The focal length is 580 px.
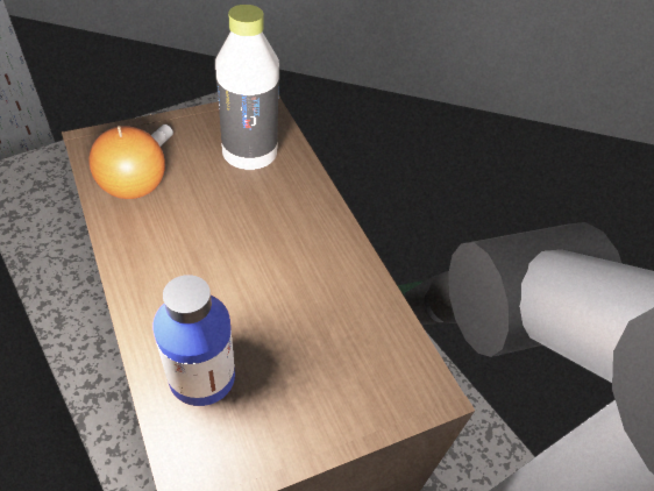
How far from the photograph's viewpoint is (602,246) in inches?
19.48

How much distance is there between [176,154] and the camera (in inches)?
24.39

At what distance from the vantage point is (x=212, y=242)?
0.544 meters

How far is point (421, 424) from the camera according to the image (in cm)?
44.3

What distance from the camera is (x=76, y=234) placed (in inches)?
41.94

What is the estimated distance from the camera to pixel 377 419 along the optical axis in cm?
44.3

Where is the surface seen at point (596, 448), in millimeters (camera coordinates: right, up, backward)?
(173, -131, -370)

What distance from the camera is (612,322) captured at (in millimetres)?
355

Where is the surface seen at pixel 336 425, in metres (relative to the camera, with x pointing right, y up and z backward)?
(0.007, -0.138, -0.436)

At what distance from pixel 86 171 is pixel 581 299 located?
47.4cm

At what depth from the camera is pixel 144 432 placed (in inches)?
16.51

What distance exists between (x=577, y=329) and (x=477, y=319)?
0.426 ft

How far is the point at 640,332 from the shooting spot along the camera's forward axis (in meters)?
0.295

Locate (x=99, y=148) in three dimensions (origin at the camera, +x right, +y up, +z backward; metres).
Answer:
(-0.207, 0.088, -0.530)
